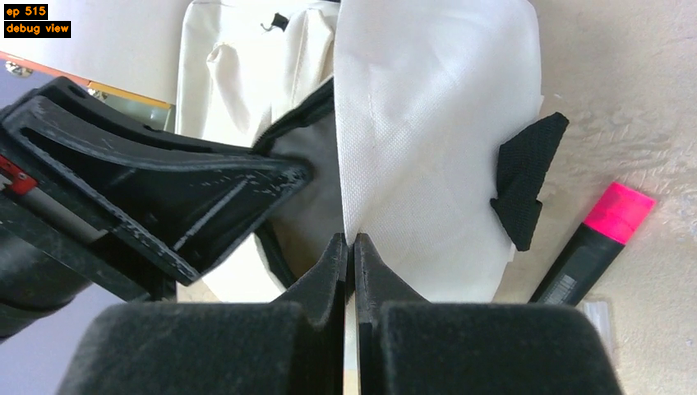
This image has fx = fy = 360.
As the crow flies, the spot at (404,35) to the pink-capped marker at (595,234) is 17.8 cm.
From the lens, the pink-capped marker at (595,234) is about 22.8 cm away.
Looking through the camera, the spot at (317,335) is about 4.5 cm away.
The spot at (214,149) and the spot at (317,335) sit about 15.8 cm from each other.
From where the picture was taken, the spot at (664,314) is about 21.8 cm away.
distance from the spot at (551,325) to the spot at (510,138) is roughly 17.5 cm
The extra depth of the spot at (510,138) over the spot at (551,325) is 15.6 cm.
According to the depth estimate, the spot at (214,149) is 18.1 cm from the camera.
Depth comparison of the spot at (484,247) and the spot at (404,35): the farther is the spot at (484,247).
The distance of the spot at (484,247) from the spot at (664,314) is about 13.2 cm.
